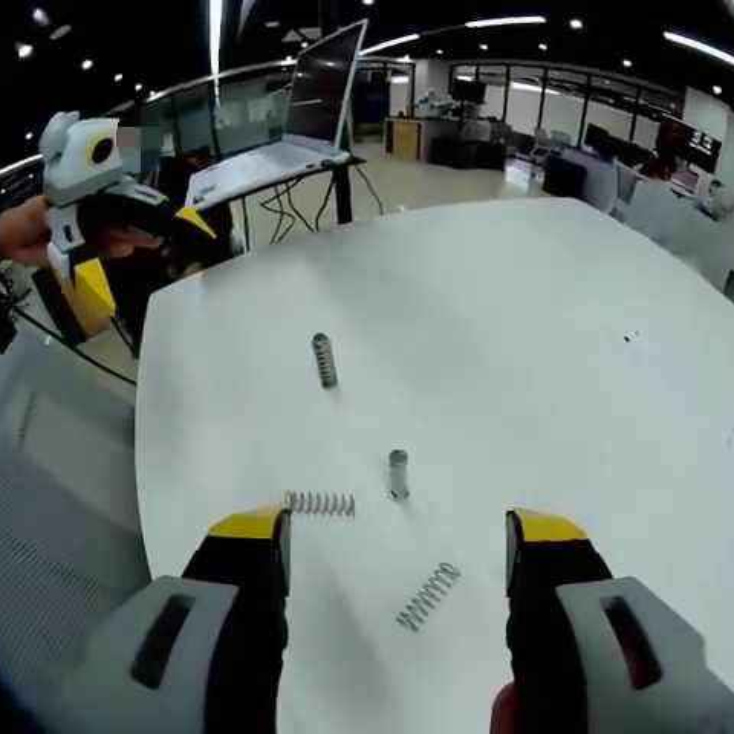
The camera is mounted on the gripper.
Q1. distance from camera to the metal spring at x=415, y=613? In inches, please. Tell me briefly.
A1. The depth is 6.7 inches.

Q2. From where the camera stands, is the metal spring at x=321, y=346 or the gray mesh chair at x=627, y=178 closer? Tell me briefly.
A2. That would be the metal spring.

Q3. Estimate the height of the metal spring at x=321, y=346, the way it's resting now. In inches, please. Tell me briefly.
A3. Its top is 2.2 inches up.

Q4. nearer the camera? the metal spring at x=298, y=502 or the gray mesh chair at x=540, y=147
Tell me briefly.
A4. The metal spring is closer.

